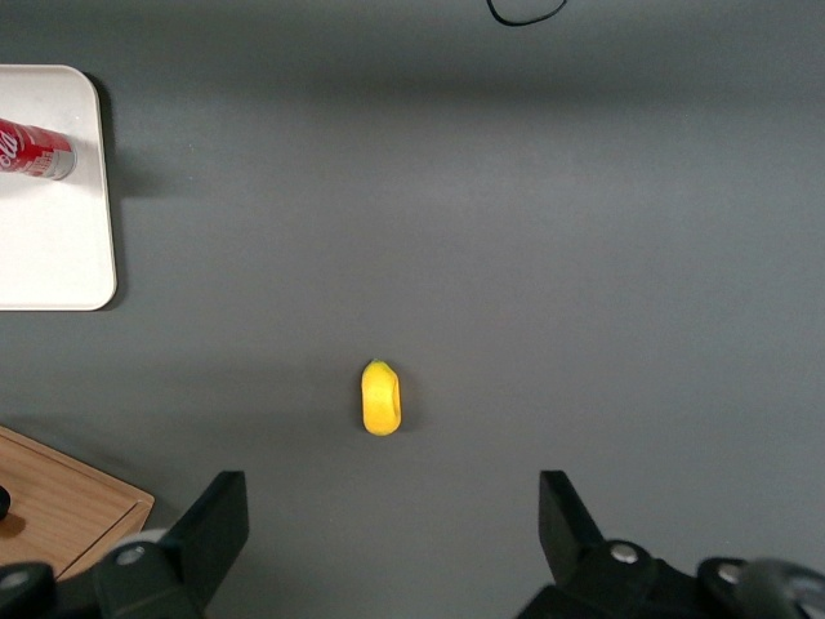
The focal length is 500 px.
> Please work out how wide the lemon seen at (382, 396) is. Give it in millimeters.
The lemon seen at (382, 396): about 47 mm.
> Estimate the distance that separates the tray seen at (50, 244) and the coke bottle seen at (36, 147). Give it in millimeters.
121 mm or so.
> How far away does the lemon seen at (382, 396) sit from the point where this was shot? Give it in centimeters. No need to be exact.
The depth is 55 cm.
